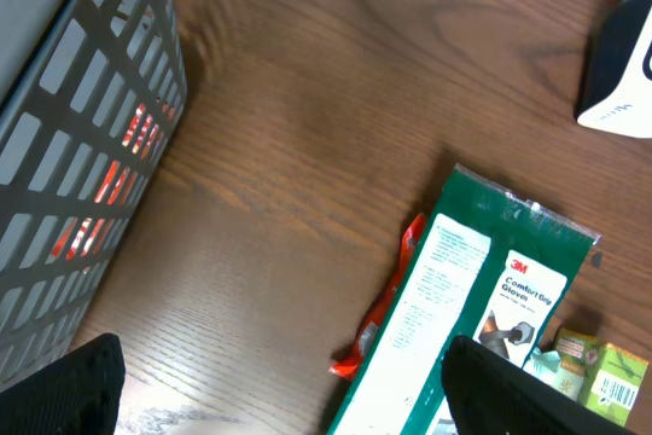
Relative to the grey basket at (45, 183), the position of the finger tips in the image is lower.
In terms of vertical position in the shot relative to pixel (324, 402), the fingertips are further up.
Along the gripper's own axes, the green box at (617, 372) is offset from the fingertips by 27.8 cm to the right, 18.3 cm down and 16.1 cm forward.
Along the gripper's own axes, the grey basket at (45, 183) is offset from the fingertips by 9.6 cm to the left, 1.4 cm up and 7.9 cm forward.
